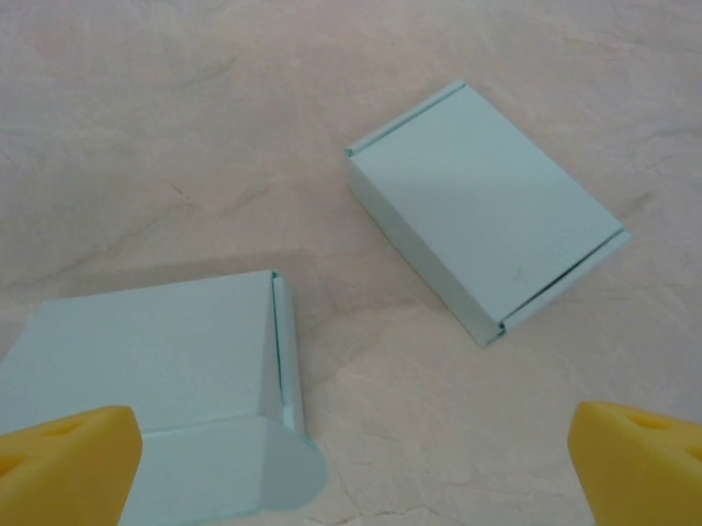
Compare the paper box @ [165, 362] with the closed box @ [488, 208]: which one is closer to the camera? Tell me briefly.
Going with the paper box.

To pick up the closed box @ [488, 208], how wide is it across? Round it. Tell me briefly.
Approximately 15cm.

How far apart, point to point, are the closed box @ [488, 208] and the paper box @ [165, 362]? Round it. Tell me briefly.
They're about 20cm apart.

